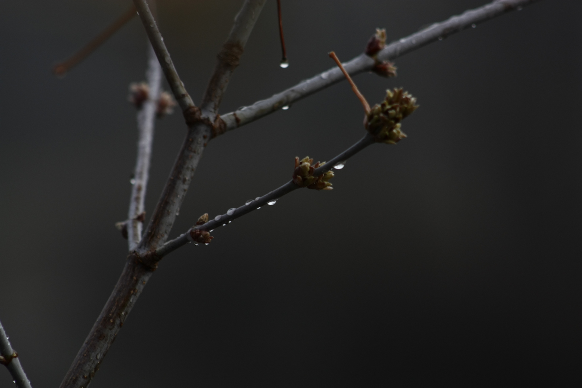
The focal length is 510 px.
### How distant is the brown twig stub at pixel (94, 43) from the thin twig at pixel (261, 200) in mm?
Roughly 92mm.

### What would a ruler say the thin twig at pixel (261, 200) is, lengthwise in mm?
Roughly 61mm.

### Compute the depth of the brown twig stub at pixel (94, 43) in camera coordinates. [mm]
Roughly 172mm.

